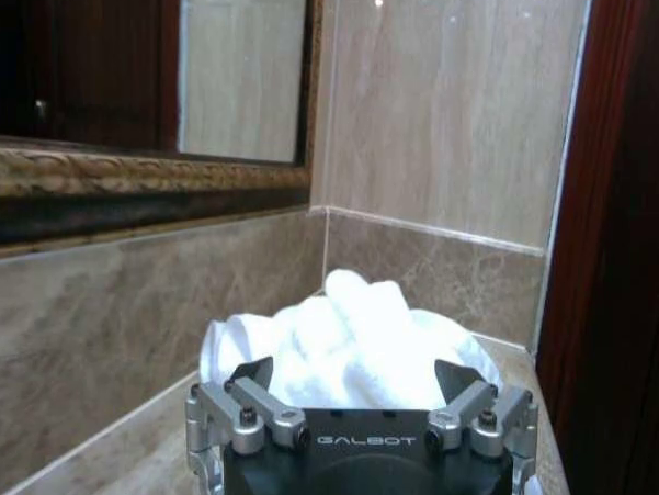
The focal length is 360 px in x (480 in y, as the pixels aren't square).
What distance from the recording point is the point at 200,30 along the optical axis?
0.69 m

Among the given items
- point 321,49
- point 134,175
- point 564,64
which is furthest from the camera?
point 321,49

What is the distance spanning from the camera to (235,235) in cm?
42.9

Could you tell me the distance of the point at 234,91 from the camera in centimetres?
67.6

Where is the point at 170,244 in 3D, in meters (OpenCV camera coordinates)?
(-0.155, -0.002, 0.351)

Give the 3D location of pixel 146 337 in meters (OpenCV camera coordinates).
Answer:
(-0.176, 0.065, 0.346)

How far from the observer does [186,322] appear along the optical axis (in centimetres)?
38.0

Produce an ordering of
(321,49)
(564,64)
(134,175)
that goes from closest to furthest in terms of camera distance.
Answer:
(134,175)
(564,64)
(321,49)

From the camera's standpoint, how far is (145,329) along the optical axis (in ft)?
1.13

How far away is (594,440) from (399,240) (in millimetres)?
439

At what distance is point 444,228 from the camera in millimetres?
574

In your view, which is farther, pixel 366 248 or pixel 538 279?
pixel 366 248

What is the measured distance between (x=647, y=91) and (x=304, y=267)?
0.59 m

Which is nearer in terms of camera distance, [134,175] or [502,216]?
[134,175]

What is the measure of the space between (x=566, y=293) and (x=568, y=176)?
13.4 centimetres

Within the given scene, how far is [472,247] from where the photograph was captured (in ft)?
1.84

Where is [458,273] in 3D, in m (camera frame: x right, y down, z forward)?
(0.211, 0.032, 0.570)

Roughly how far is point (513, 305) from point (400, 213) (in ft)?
0.68

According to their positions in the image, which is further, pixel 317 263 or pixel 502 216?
pixel 317 263

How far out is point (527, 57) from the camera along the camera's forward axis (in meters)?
0.52

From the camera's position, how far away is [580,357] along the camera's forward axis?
53.3 cm

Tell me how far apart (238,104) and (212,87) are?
0.216 ft

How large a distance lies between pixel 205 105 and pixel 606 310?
2.551 feet
